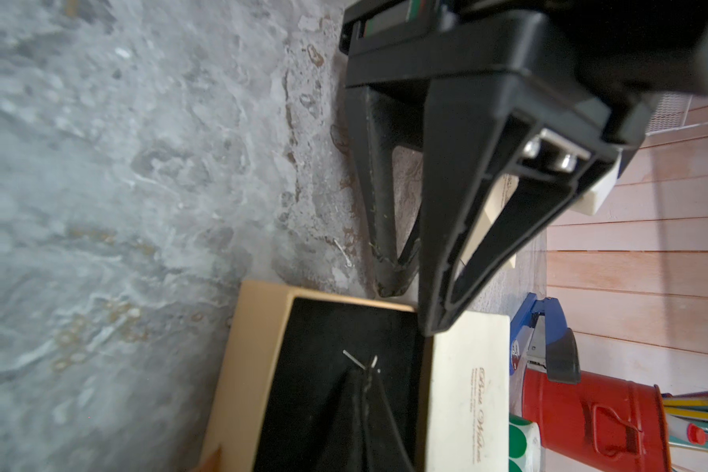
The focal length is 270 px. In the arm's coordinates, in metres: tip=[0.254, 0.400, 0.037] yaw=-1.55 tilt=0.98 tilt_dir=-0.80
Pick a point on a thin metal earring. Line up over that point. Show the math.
Thin metal earring: at (353, 359)
Going straight down, the gripper lands at: (327, 370)
Gap right in the picture ~ -0.003 m
Gap up in the picture ~ 0.009 m
Picture right, in the arm's axes = (cos(yaw), sin(yaw)) = (cos(-1.55), sin(-1.55)) = (0.021, -1.000)
Picture up, in the arm's axes = (-sin(yaw), cos(yaw)) = (1.000, 0.021)
Move = gap right * picture right + gap up * picture up = -0.003 * (0.021, -1.000) + 0.009 * (1.000, 0.021) = (0.009, 0.003) m
Goal = tip + move = (0.254, 0.400) + (0.009, 0.003) = (0.263, 0.403) m
Length of the move = sqrt(0.009**2 + 0.003**2) = 0.009 m
Already lined up (within 0.02 m)? 0.009 < 0.02, so yes
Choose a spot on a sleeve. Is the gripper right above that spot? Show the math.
Sleeve: at (463, 369)
Going straight down, the gripper lands at: (327, 370)
Gap right in the picture ~ 0.052 m
Gap up in the picture ~ -0.003 m
Picture right, in the arm's axes = (cos(yaw), sin(yaw)) = (cos(-1.55), sin(-1.55)) = (0.021, -1.000)
Picture up, in the arm's axes = (-sin(yaw), cos(yaw)) = (1.000, 0.021)
Move = gap right * picture right + gap up * picture up = 0.052 * (0.021, -1.000) + (-0.003) * (1.000, 0.021) = (-0.002, -0.052) m
Goal = tip + move = (0.254, 0.400) + (-0.002, -0.052) = (0.252, 0.348) m
Length of the move = sqrt((-0.002)**2 + (-0.052)**2) = 0.052 m
Lined up (within 0.02 m)? 0.052 >= 0.02, so no
